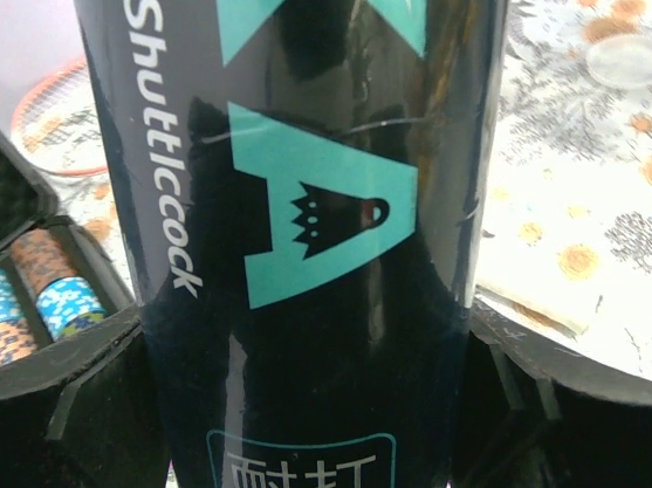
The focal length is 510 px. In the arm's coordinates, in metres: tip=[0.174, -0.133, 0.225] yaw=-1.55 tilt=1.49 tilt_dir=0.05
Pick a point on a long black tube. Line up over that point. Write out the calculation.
Long black tube: pixel (293, 174)
Where the gripper would land: (403, 444)
Offset right in the picture ≈ 0.020 m, ignoring height (the point only appears left of the landing spot because of the viewpoint)
Offset up in the picture ≈ -0.030 m, ignoring height (the point only appears above the landing spot because of the viewpoint)
Picture right, in the arm's axes = (cos(yaw), sin(yaw)) = (cos(-1.55), sin(-1.55)) = (0.021, -1.000)
Picture up, in the arm's axes = (-sin(yaw), cos(yaw)) = (1.000, 0.021)
Move = offset right * picture right + offset up * picture up = 0.020 * (0.021, -1.000) + (-0.030) * (1.000, 0.021) = (-0.030, -0.021) m
Target = tip + move = (0.174, -0.133) + (-0.030, -0.021) = (0.144, -0.154) m
Length of the move = sqrt((-0.030)^2 + (-0.021)^2) = 0.037 m
Lined up before the move (within 0.02 m)? 0.037 >= 0.02, so no
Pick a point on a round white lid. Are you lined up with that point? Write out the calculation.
Round white lid: pixel (624, 56)
Where the gripper would land: (403, 444)
Offset right in the picture ≈ 0.228 m
Offset up in the picture ≈ 0.314 m
Picture right, in the arm's axes = (cos(yaw), sin(yaw)) = (cos(-1.55), sin(-1.55)) = (0.021, -1.000)
Picture up, in the arm's axes = (-sin(yaw), cos(yaw)) = (1.000, 0.021)
Move = offset right * picture right + offset up * picture up = 0.228 * (0.021, -1.000) + 0.314 * (1.000, 0.021) = (0.319, -0.221) m
Target = tip + move = (0.174, -0.133) + (0.319, -0.221) = (0.493, -0.354) m
Length of the move = sqrt(0.319^2 + (-0.221)^2) = 0.388 m
Lined up (within 0.02 m)? 0.388 >= 0.02, so no
